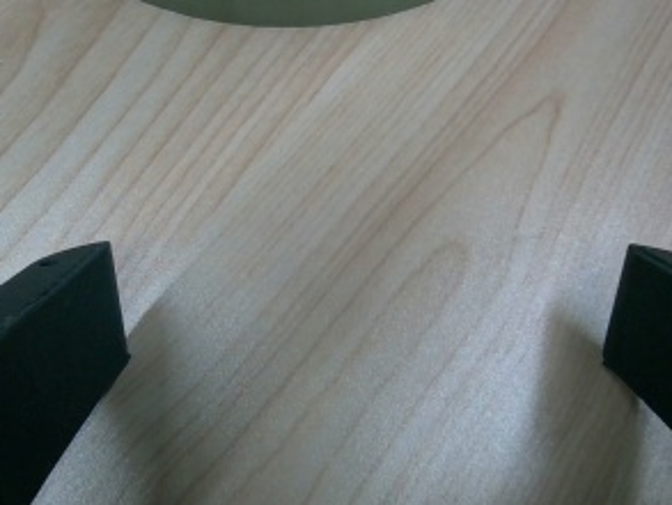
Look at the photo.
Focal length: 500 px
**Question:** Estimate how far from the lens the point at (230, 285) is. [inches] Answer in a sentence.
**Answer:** In this image, the depth of the point at (230, 285) is roughly 3.9 in.

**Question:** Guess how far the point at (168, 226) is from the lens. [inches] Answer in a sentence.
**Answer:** The point at (168, 226) sits 4.2 in from the camera.

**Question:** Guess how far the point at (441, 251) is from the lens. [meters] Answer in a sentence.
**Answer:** The point at (441, 251) sits 0.105 m from the camera.

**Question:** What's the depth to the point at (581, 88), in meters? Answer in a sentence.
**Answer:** Looking through the camera, the point at (581, 88) is about 0.124 m away.

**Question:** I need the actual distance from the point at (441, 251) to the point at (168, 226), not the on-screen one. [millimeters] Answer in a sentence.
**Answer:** Measured in 3D, the distance from the point at (441, 251) to the point at (168, 226) is 58 mm.

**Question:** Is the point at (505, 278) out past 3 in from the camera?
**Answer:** Yes.

